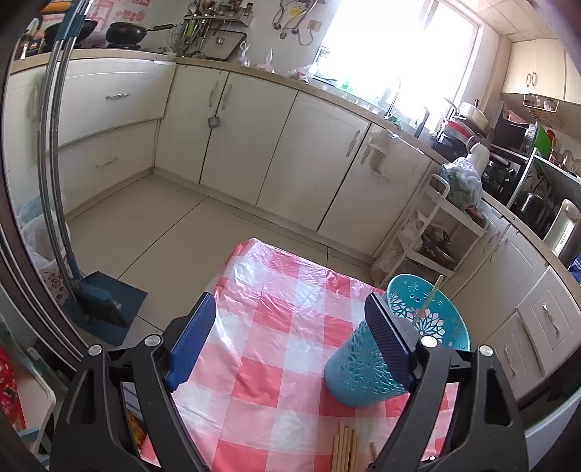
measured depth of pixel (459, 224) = 109.4 centimeters
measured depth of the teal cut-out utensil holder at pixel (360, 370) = 20.9 centimeters
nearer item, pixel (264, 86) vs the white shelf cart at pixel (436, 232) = Pixel (264, 86)
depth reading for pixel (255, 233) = 120.7 centimeters
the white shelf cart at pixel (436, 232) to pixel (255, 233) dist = 104.0 centimeters
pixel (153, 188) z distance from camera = 116.7 centimeters
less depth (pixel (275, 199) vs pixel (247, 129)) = Pixel (247, 129)
